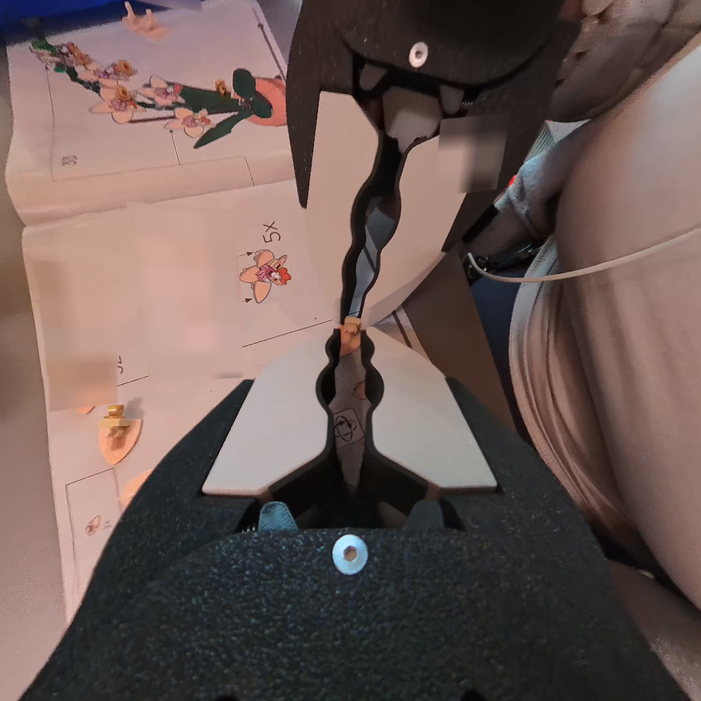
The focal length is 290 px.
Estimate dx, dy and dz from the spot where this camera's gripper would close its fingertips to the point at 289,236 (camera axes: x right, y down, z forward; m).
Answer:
(-0.037, -0.060, 0.032)

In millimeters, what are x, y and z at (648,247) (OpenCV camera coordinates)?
(120, -42, 119)

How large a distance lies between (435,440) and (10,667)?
16.8cm

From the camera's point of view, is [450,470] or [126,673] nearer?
[126,673]

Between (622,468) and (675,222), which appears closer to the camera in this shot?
(675,222)

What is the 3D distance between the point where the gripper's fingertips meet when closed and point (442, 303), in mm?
66

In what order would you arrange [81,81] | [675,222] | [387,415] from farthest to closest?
[81,81], [675,222], [387,415]

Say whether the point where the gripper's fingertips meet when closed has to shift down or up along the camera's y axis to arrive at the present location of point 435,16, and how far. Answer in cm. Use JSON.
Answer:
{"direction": "up", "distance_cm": 9.4}

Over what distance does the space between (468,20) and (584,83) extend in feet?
0.288

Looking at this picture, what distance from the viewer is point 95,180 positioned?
0.549ft

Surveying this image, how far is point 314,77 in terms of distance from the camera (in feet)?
0.349

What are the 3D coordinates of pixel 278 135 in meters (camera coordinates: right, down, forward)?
(-0.049, -0.145, 0.199)

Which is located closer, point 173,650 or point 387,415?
point 173,650

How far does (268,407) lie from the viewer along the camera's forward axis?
8.5cm

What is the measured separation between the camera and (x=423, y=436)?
0.076 m

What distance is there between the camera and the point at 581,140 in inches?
6.33

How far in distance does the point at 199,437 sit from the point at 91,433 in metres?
0.093

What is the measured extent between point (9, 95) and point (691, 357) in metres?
0.378

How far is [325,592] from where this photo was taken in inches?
1.79

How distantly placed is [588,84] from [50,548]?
303 mm

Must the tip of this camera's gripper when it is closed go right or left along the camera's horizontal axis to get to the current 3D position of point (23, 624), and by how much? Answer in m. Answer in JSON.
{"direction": "left", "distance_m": 0.119}

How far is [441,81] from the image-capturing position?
99 millimetres

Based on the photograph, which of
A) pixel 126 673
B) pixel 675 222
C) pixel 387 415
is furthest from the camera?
pixel 675 222

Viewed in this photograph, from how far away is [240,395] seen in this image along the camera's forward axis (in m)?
0.090

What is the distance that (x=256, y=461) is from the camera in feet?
0.230

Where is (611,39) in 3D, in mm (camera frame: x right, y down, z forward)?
(104, -124, 117)

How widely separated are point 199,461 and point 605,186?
0.637ft
